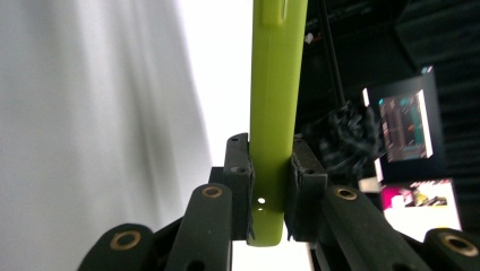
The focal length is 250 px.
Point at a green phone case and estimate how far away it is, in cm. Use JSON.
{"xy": [279, 14], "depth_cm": 6.9}
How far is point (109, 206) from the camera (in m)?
0.120
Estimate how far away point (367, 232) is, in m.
0.054
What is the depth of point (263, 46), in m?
0.072
